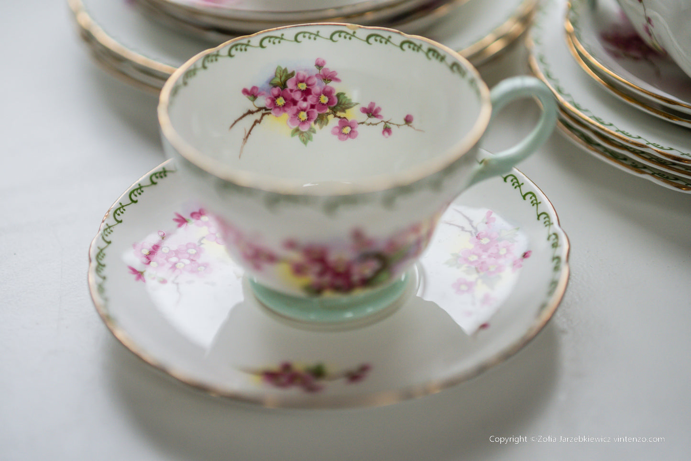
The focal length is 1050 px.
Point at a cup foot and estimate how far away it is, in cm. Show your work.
Pixel: (336, 306)
Opposite edges: (266, 310), (414, 292)
Size in pixels = √((414 - 266)² + (310 - 292)²) = 149 px
True size ≈ 4.2 cm
Depth = focal length · true size / size in pixels = 1050 · 4.2 / 149 = 29.6 cm
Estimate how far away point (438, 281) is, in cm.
30.8
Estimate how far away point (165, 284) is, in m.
0.305
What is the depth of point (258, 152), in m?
0.333
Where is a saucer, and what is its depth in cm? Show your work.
Pixel: (327, 368)
Opposite edges: (95, 302), (562, 296)
Size in pixels = √((562 - 95)² + (302 - 296)²) = 467 px
True size ≈ 13.1 cm
Depth = focal length · true size / size in pixels = 1050 · 13.1 / 467 = 29.5 cm
